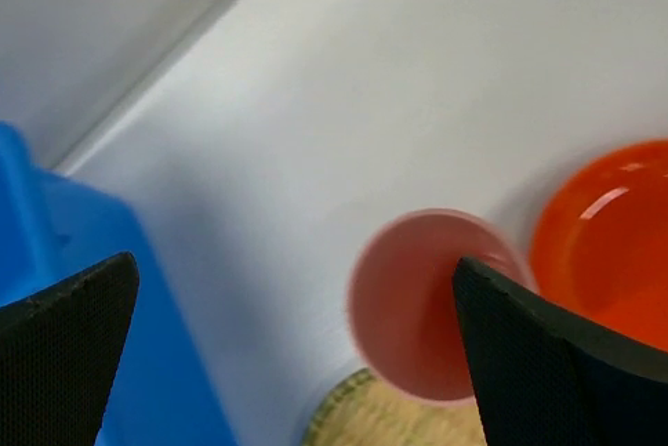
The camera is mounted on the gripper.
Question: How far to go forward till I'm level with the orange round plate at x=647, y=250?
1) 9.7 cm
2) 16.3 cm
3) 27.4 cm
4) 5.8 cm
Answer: 1

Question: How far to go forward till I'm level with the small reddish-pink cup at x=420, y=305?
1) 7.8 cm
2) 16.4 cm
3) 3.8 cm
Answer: 1

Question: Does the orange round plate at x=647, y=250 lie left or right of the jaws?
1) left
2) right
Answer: 2

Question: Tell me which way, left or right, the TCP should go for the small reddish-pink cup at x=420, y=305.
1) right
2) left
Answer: 1

